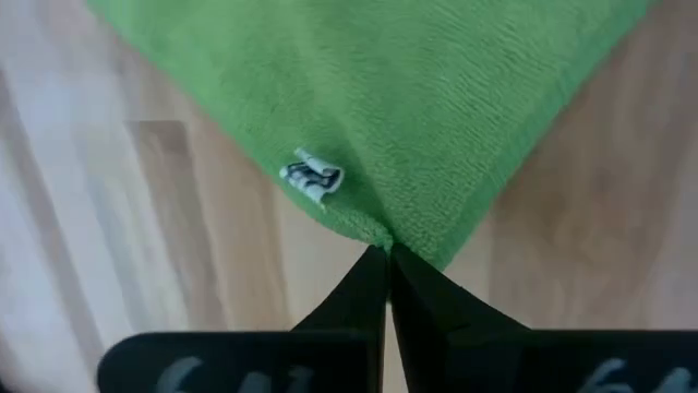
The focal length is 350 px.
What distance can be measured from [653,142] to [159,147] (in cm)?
18.8

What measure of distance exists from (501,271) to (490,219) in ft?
0.06

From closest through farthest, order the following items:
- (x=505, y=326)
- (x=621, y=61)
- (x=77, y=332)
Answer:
(x=505, y=326), (x=621, y=61), (x=77, y=332)

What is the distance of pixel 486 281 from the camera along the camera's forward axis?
12.6cm

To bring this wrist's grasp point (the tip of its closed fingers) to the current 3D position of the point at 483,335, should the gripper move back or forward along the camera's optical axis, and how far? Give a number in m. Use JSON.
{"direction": "back", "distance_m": 0.054}

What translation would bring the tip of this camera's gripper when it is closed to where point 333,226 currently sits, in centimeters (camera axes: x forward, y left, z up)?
(2.5, 1.7, 0.9)

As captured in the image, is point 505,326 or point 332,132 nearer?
point 505,326

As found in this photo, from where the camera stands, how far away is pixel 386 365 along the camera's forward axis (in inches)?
6.12

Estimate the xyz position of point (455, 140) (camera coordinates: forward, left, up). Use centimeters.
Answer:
(11.1, -3.3, 1.9)

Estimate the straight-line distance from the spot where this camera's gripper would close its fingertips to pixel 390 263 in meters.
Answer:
0.02

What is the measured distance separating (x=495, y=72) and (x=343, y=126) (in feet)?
0.17

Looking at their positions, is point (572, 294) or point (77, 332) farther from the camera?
point (77, 332)

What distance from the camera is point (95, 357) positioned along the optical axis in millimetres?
271

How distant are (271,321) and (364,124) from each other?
112 millimetres

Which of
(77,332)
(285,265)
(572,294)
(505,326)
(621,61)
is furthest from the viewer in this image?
(77,332)

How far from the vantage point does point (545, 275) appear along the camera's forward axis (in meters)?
0.12

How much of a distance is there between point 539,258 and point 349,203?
2.62 inches

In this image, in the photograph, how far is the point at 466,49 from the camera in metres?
0.10

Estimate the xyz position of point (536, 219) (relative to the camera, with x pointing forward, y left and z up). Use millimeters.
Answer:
(112, -59, -6)

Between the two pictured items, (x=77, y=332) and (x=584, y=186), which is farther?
(x=77, y=332)

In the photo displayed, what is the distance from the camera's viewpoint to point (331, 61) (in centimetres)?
11.8

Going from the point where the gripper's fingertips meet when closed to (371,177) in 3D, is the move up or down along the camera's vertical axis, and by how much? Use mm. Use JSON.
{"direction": "up", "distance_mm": 27}

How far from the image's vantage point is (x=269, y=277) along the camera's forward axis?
16.6 cm

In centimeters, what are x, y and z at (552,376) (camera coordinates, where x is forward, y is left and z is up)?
(3.6, -2.0, -1.8)

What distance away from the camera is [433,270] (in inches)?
3.36

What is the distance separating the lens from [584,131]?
0.10 meters

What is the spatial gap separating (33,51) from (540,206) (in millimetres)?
248
